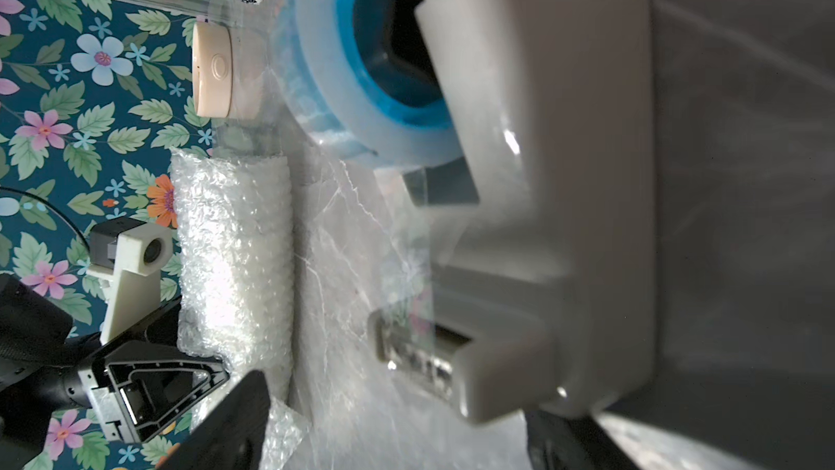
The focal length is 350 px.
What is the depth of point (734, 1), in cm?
6.1
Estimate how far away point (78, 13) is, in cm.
66.7
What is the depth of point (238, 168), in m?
0.222
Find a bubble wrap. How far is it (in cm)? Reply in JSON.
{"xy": [231, 196], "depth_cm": 21.9}
